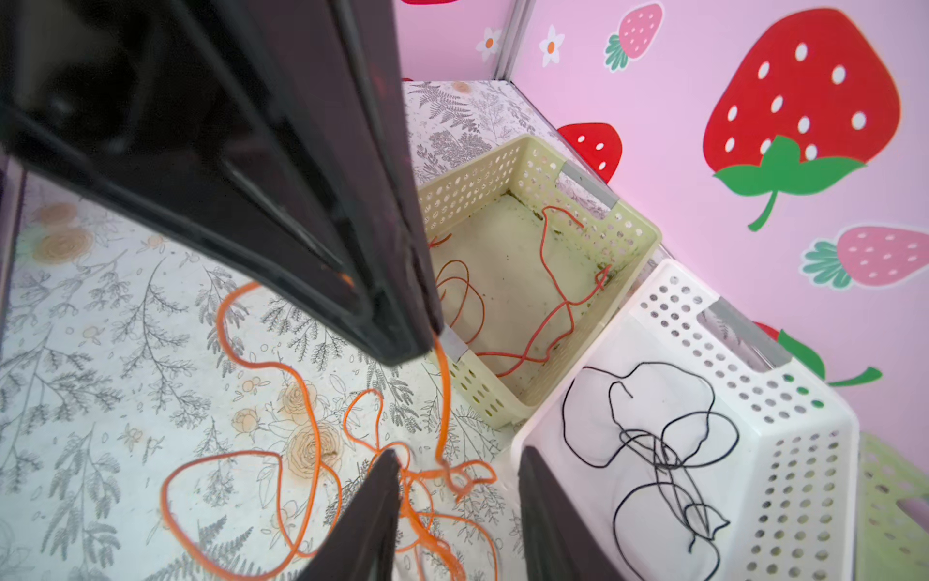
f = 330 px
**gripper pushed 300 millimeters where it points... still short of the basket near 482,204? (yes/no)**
Yes

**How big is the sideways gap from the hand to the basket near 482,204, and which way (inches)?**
Just about 1.5 inches to the right.

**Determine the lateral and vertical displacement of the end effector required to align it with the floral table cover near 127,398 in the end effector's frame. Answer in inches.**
Move the gripper 9.7 inches to the left and 3.8 inches down.

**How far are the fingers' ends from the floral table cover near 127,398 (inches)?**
11.5 inches, roughly.

